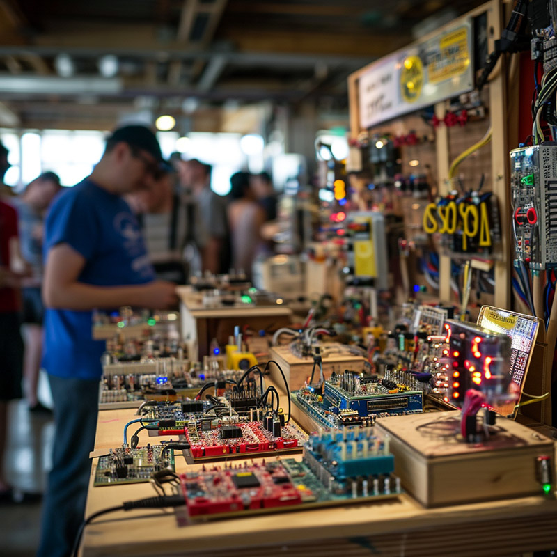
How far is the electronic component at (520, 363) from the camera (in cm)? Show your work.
Opposite edges: (522, 313), (497, 413)
True span ≈ 31.0 cm
Span in the image = √((522 - 497)² + (413 - 313)²) = 103 px
Focal length ≈ 620 px
Distance = focal length × true span / span in the image = 620 × 31.0 / 103 = 186.6 cm
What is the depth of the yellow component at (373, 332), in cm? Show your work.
Opposite edges: (362, 333), (384, 331)
True span ≈ 10.2 cm
Span in the image = √((384 - 362)² + (333 - 331)²) = 22 px
Distance = focal length × true span / span in the image = 620 × 10.2 / 22 = 287.5 cm
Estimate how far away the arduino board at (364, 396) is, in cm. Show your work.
Opposite edges: (294, 403), (423, 392)
True span ≈ 37.9 cm
Span in the image = √((423 - 294)² + (403 - 392)²) = 129 px
Distance = focal length × true span / span in the image = 620 × 37.9 / 129 = 182.2 cm
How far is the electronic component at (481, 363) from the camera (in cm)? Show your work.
Opposite edges: (459, 321), (459, 406)
True span ≈ 20.3 cm
Span in the image = 406 - 321 = 85 px
Distance = focal length × true span / span in the image = 620 × 20.3 / 85 = 148.1 cm
